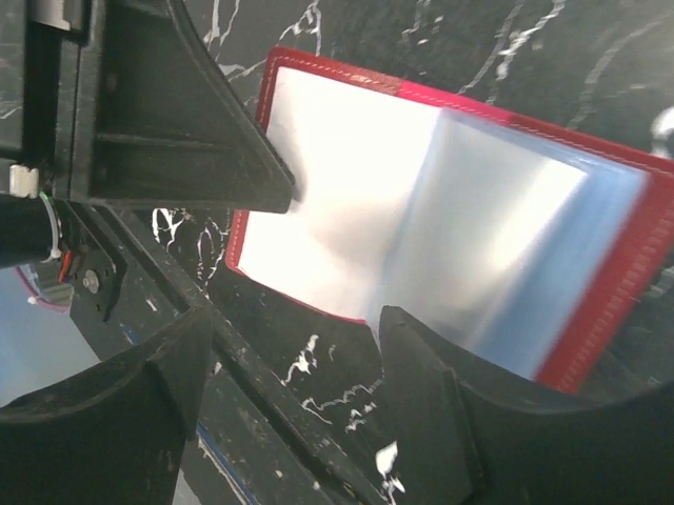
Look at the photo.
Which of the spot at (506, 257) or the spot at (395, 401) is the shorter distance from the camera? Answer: the spot at (395, 401)
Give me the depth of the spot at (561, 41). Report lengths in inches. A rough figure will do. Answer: 6 in
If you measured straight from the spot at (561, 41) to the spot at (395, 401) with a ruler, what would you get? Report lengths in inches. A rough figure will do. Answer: 5 in
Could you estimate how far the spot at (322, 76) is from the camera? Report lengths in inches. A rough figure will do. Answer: 7 in
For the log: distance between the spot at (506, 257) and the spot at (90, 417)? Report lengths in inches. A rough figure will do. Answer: 5 in
